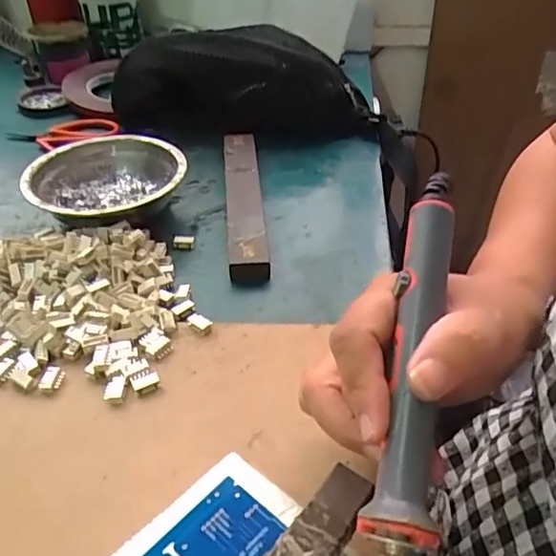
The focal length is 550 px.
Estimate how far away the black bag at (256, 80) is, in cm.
56.3
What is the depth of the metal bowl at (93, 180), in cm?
46.0
